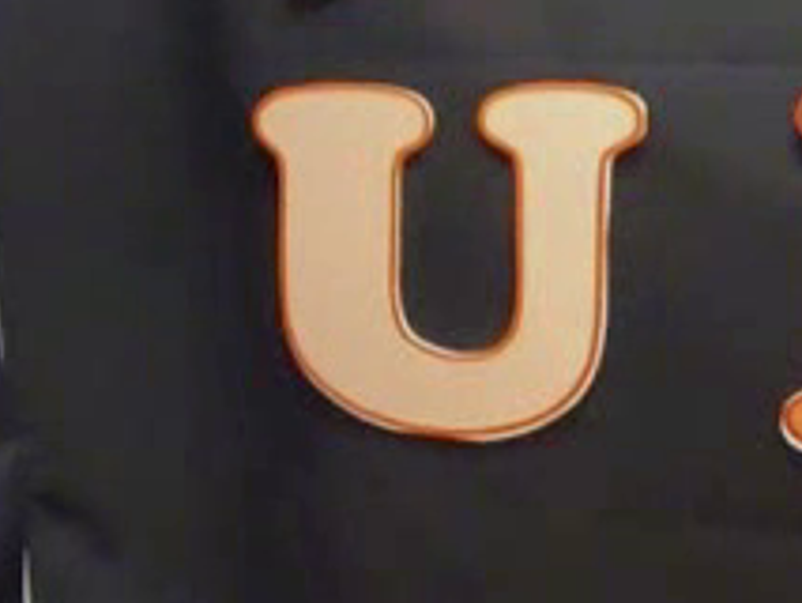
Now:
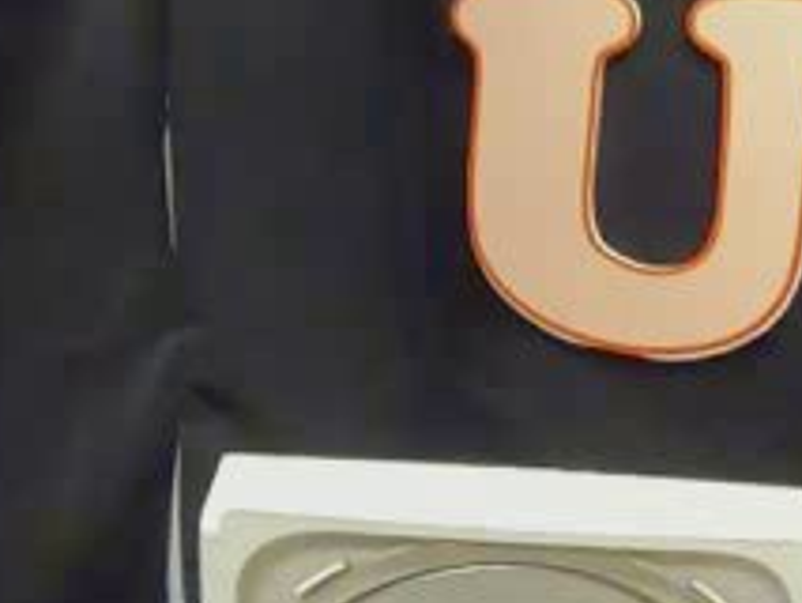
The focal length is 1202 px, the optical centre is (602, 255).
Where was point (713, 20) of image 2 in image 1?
[501, 116]
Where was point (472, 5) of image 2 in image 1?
[273, 113]
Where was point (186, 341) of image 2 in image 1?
[22, 451]
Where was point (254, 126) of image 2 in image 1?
[70, 234]
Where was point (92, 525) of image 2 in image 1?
out of view
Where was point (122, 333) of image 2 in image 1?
out of view
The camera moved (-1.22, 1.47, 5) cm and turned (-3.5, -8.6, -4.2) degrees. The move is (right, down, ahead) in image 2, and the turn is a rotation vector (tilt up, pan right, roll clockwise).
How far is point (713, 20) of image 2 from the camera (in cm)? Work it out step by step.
In image 1: (501, 116)
Lens distortion: too large to triangulate
Depth by eye ≈ 87.0 cm
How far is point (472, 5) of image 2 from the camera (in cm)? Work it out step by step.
In image 1: (273, 113)
Lens distortion: too large to triangulate
Depth by eye ≈ 94.7 cm
